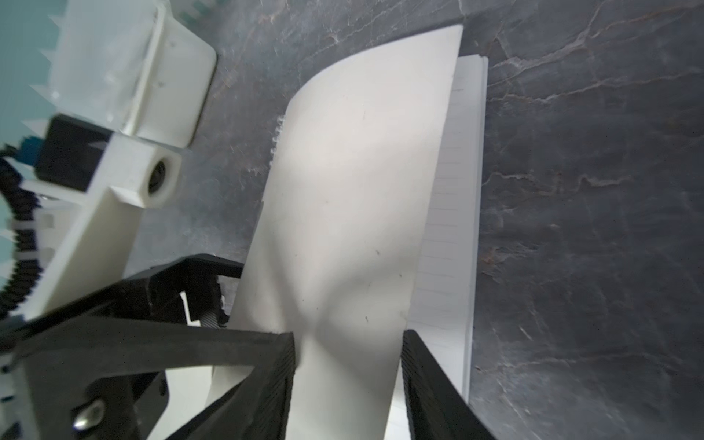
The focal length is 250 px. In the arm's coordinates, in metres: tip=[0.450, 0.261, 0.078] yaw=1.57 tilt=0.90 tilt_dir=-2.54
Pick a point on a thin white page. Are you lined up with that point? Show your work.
Thin white page: at (441, 314)
Going straight down, the gripper lands at: (411, 328)
Gap right in the image ≈ 0.019 m
Gap up in the image ≈ 0.009 m
Image right, in the arm's axes = (cos(yaw), sin(yaw)) = (cos(1.57), sin(1.57)) = (0.001, 1.000)
Image up, in the arm's axes = (-sin(yaw), cos(yaw)) = (-1.000, 0.001)
Move = gap right × image right + gap up × image up = 0.019 × (0.001, 1.000) + 0.009 × (-1.000, 0.001) = (-0.009, 0.019) m
Goal = tip + move = (0.450, 0.261) + (-0.009, 0.019) = (0.441, 0.280) m
Distance to move = √((-0.009)² + 0.019²) = 0.021 m
Lined up (within 0.02 m)? 0.021 ≥ 0.02, so no
